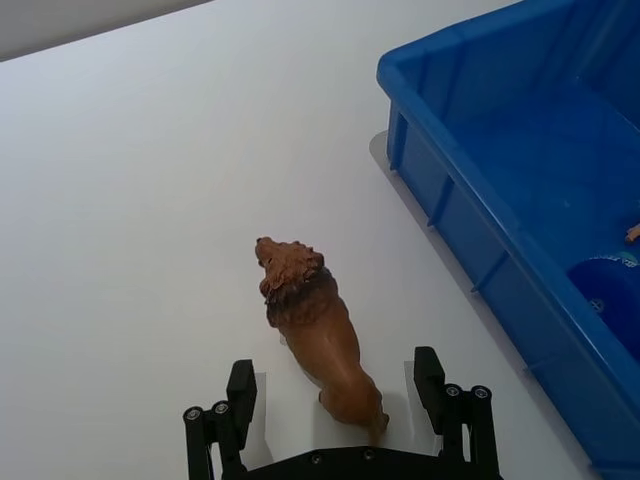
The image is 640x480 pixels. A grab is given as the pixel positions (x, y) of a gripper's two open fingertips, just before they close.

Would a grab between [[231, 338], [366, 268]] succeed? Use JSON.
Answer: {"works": true}

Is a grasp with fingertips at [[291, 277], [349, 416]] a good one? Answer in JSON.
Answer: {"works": false, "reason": "too_narrow"}

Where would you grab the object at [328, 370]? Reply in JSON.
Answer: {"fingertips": [[257, 367], [376, 313]]}

